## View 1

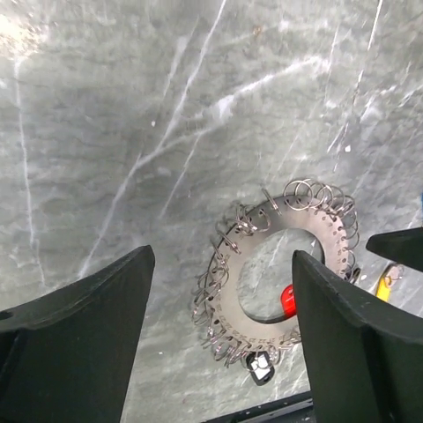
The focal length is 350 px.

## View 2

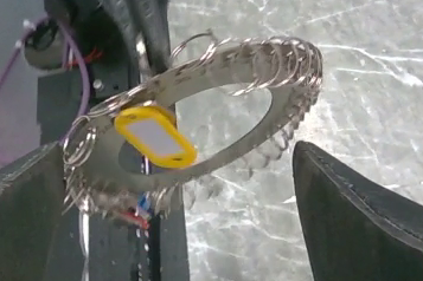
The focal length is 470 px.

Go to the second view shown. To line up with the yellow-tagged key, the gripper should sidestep left.
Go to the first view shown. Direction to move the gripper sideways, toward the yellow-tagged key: right.
